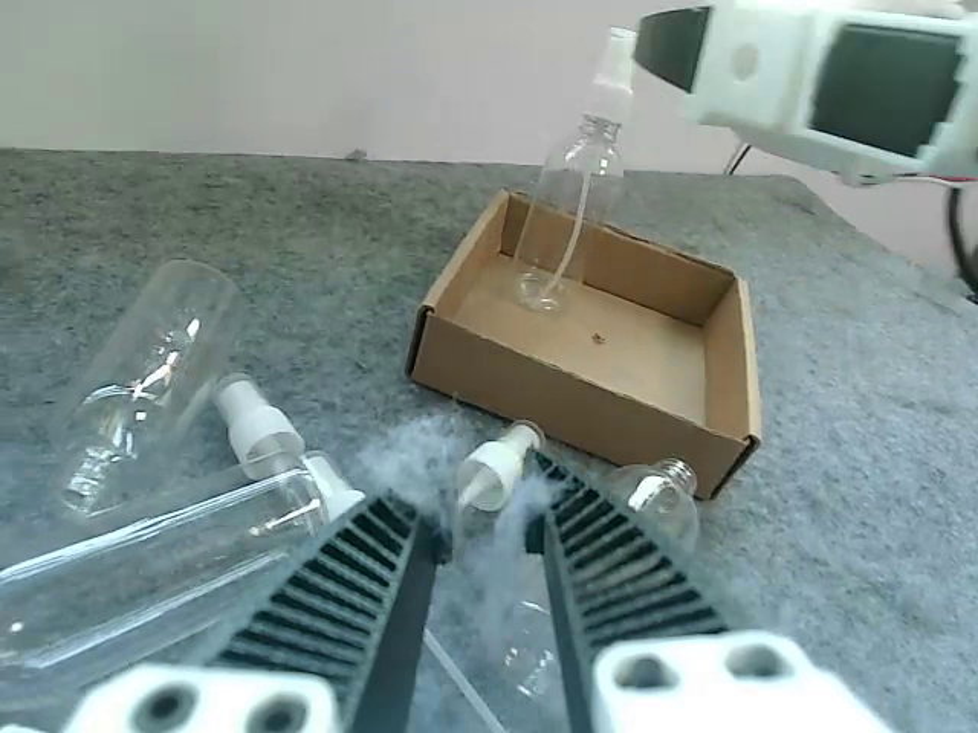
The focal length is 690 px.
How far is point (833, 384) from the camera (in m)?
0.42
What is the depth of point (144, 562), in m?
0.22
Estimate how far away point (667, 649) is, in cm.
7.9
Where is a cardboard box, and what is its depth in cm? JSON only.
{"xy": [581, 405], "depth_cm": 30.0}
